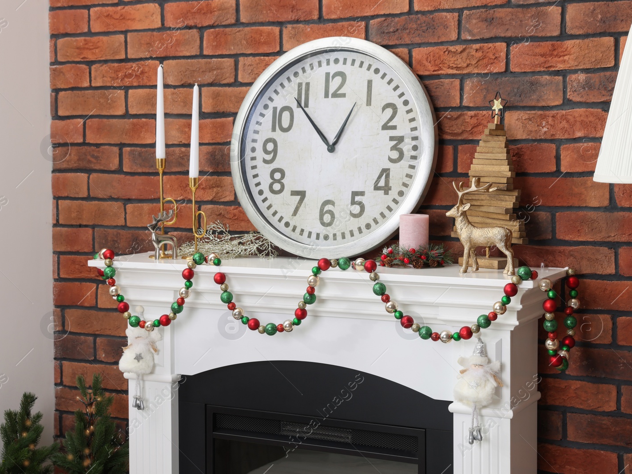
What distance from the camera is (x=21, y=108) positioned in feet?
7.07

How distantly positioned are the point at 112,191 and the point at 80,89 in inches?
13.7

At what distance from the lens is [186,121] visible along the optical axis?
2.05m

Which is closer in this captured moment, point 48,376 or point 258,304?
point 258,304

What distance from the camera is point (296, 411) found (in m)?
1.77

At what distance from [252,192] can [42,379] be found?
3.29ft

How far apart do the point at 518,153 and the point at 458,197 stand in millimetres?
181

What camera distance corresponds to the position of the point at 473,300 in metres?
1.49

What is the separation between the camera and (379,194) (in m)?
1.79

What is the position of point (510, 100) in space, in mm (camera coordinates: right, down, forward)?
(483, -338, 1702)

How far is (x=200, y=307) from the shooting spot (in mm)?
1819

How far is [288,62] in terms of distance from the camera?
6.09 ft

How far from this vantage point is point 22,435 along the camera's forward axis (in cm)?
205

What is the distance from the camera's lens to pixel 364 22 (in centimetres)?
183

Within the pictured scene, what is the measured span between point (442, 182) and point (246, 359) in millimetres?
683

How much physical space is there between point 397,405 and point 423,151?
630mm

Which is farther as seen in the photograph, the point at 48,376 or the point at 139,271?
the point at 48,376

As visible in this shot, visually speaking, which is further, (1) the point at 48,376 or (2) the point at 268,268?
(1) the point at 48,376

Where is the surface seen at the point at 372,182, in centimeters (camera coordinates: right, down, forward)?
(15, -14, 179)

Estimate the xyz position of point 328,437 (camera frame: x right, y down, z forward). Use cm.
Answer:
(3, 51, 176)

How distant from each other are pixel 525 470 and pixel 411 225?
0.64 meters
